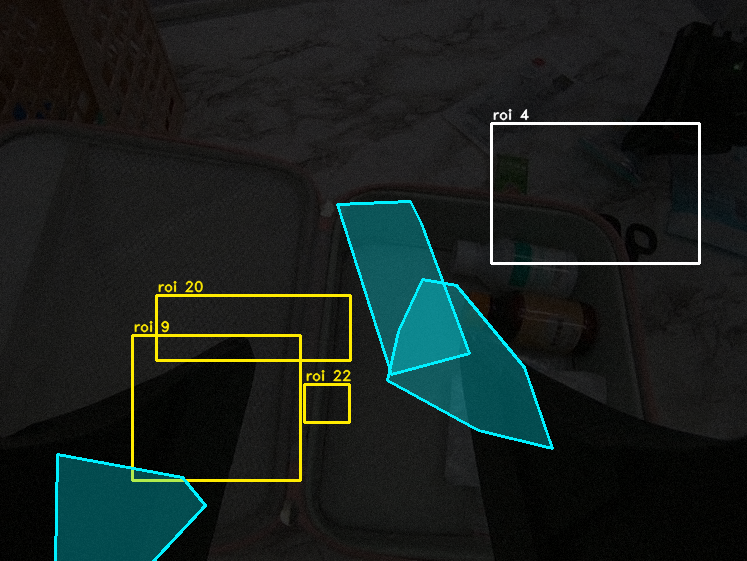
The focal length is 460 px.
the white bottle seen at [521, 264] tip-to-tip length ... 4.1 inches
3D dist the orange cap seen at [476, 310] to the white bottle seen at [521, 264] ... 2.1 inches
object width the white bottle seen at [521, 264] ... 1.6 inches
